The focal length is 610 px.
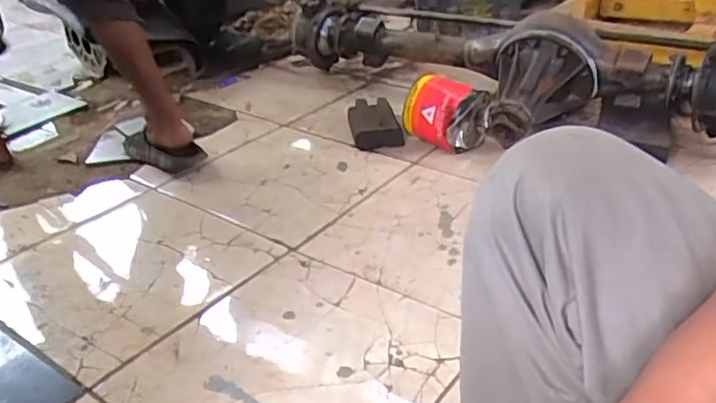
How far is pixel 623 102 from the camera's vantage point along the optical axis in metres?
1.466

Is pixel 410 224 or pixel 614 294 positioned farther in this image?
pixel 410 224

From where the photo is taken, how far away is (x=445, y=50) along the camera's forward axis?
5.287ft

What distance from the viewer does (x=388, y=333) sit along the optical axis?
0.914 meters

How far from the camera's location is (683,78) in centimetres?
133.6

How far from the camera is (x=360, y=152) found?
1431 millimetres

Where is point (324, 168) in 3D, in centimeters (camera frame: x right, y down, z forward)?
(-7.4, -7.3, 137.2)

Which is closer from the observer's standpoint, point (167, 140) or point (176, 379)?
point (176, 379)

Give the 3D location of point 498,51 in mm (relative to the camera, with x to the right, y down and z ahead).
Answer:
(356, -379, 1538)

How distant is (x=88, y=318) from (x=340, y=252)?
41.5 cm

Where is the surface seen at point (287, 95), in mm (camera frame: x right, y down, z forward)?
(-198, -301, 1756)

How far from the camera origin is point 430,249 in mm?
1111

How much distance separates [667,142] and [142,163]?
1147 millimetres

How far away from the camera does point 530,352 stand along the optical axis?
1.263ft

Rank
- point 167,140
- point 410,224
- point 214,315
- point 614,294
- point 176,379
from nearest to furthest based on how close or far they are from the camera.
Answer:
point 614,294 → point 176,379 → point 214,315 → point 410,224 → point 167,140

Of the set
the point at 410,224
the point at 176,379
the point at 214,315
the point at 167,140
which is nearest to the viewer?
the point at 176,379

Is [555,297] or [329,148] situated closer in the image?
[555,297]

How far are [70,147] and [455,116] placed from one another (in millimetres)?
895

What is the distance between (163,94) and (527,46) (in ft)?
2.656

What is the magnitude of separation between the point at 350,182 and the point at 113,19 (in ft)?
1.872

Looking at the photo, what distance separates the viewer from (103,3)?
1.234 meters

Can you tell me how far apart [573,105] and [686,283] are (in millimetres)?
1286

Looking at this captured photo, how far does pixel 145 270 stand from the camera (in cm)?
107.9
